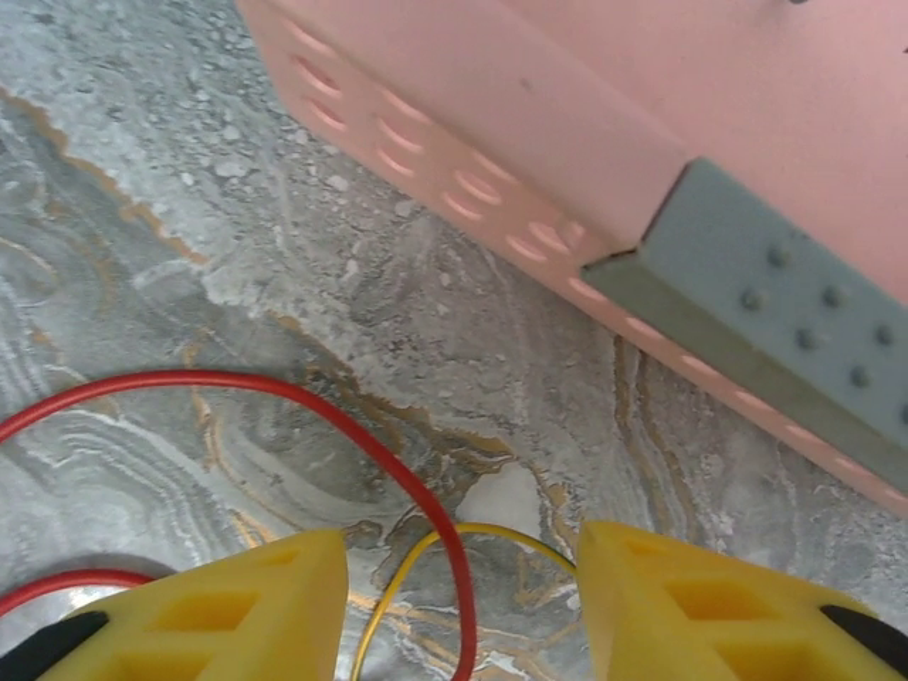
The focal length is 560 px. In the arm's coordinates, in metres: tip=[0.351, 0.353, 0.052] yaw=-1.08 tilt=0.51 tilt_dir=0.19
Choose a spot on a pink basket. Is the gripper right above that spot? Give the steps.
Pink basket: pixel (544, 124)
Where the gripper would land: (437, 505)
Offset right in the picture: about -0.003 m
Offset up in the picture: about 0.050 m
Picture right, in the arm's axes = (cos(yaw), sin(yaw)) = (cos(-1.08), sin(-1.08)) = (0.471, -0.882)
Picture up, in the arm's axes = (-sin(yaw), cos(yaw)) = (0.882, 0.471)
Move = offset right * picture right + offset up * picture up = -0.003 * (0.471, -0.882) + 0.050 * (0.882, 0.471) = (0.043, 0.026) m
New position = tip + move = (0.351, 0.353) + (0.043, 0.026) = (0.394, 0.379) m
Distance to move = sqrt(0.043^2 + 0.026^2) = 0.050 m
Lined up (within 0.02 m)? 0.050 >= 0.02, so no
